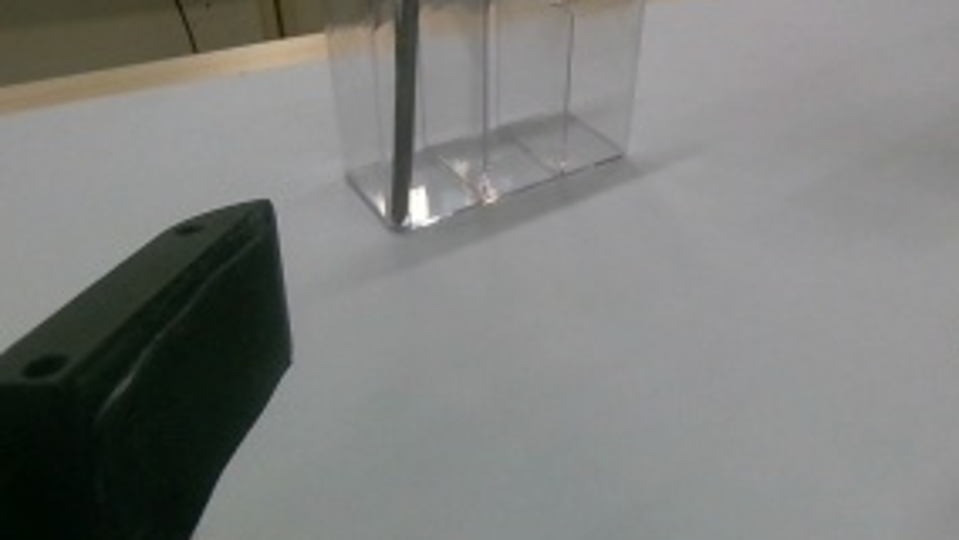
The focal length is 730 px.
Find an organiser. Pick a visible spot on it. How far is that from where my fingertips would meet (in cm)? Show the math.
Where the fingertips would meet: pixel (621, 221), depth: about 11.2 cm
Organiser: pixel (521, 18), depth: about 28.3 cm
Ahead = object depth - fingertip depth = 28.3 - 11.2 = 17.1 cm
Right of the fingertips: about -2.2 cm
Down from the fingertips: about -6.8 cm
Straight-line distance = sqrt(ahead^2 + right^2 + down^2) = sqrt(17.1^2 + (-2.2)^2 + (-6.8)^2) = 18.5 cm
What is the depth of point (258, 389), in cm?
8.2
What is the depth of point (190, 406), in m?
0.070
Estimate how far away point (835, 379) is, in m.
0.243
